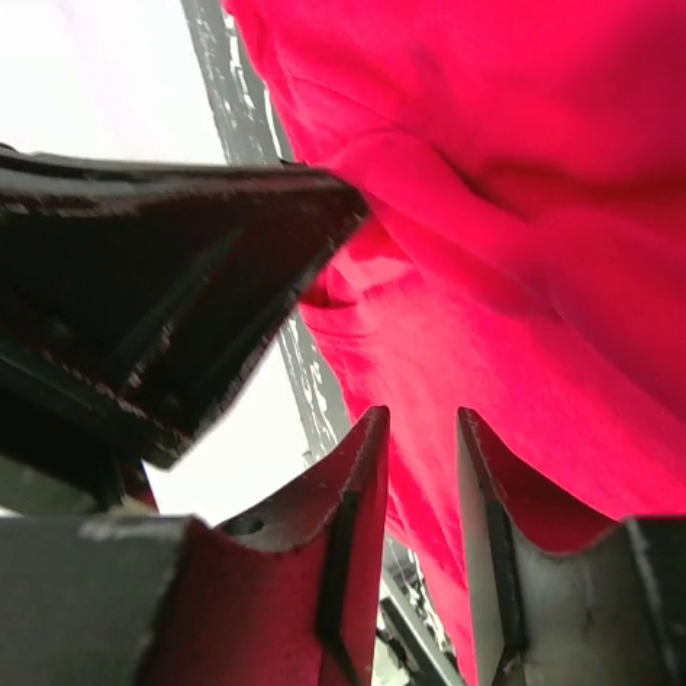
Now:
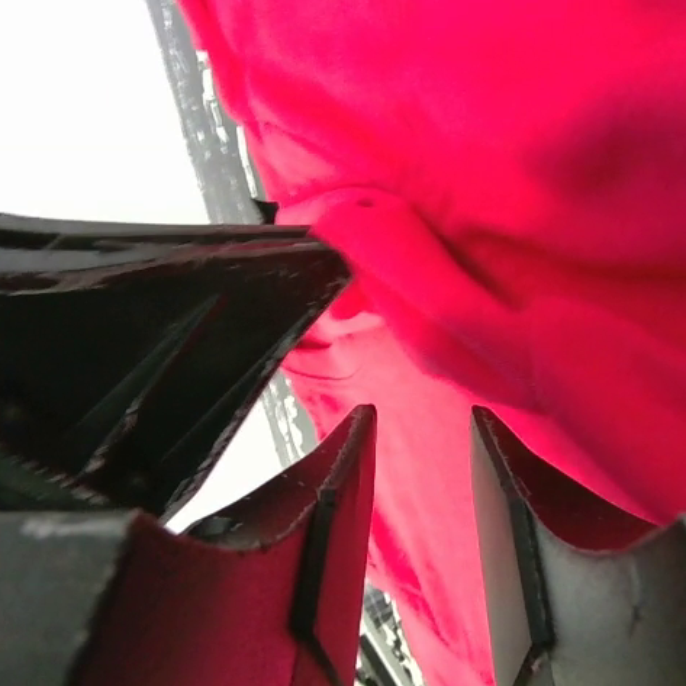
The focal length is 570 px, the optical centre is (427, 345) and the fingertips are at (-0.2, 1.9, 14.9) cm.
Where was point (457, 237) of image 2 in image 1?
[480, 173]
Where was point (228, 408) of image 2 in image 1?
[254, 336]
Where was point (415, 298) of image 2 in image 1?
[437, 227]
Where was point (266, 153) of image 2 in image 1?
[294, 109]
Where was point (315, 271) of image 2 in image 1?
[334, 208]
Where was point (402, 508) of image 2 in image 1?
[425, 460]
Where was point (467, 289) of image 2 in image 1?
[489, 219]
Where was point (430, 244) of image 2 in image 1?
[452, 181]
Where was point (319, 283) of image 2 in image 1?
[339, 220]
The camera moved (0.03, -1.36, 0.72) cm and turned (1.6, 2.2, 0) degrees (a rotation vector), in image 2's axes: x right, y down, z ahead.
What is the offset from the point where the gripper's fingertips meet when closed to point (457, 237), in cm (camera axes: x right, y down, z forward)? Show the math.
Match in image 1: (480, 173)
Lens distortion: small
Without the rotation = (480, 173) rotated by (-1.6, -2.2, 0) degrees = (458, 191)
Parallax in y = 191 - 237 = -46 px
Pixels from centre = 191 - 345 = -154 px
Depth = (focal length · move down - pixels from centre · move ahead) / parallax = (570 · (-1.36) - (-154) · 0.72) / (-46) = (-775.2 - (-110.88)) / (-46) = -664.32 / (-46) = 14.4 cm
Right of the camera = (x - centre x) · depth / focal length = (457 - 427) · 14.4 / 570 = 0.8 cm
Down from the camera = (y - centre y) · depth / focal length = (237 - 345) · 14.4 / 570 = -2.7 cm
From the fingertips = (right, down, depth) - fingertips = (0.8, -2.7, 14.4) - (-0.2, 1.9, 14.9) = (1.0, -4.6, -0.5) cm
Would closing now pinch that exact spot? no
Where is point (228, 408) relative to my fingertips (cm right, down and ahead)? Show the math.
Match in image 1: (254, 336)
Lens distortion: small
Without the rotation = (254, 336) rotated by (-1.6, -2.2, 0) degrees = (230, 352)
Parallax in y = 352 - 408 = -56 px
Pixels from centre = 352 - 345 = 7 px
Depth = (focal length · move down - pixels from centre · move ahead) / parallax = (570 · (-1.36) - 7 · 0.72) / (-56) = (-775.2 - 5.04) / (-56) = -780.24 / (-56) = 13.9 cm
Right of the camera = (x - centre x) · depth / focal length = (228 - 427) · 13.9 / 570 = -4.9 cm
Down from the camera = (y - centre y) · depth / focal length = (408 - 345) · 13.9 / 570 = 1.5 cm
From the fingertips = (right, down, depth) - fingertips = (-4.9, 1.5, 13.9) - (-0.2, 1.9, 14.9) = (-4.7, -0.4, -1.0) cm
Would closing now pinch that exact spot? maybe
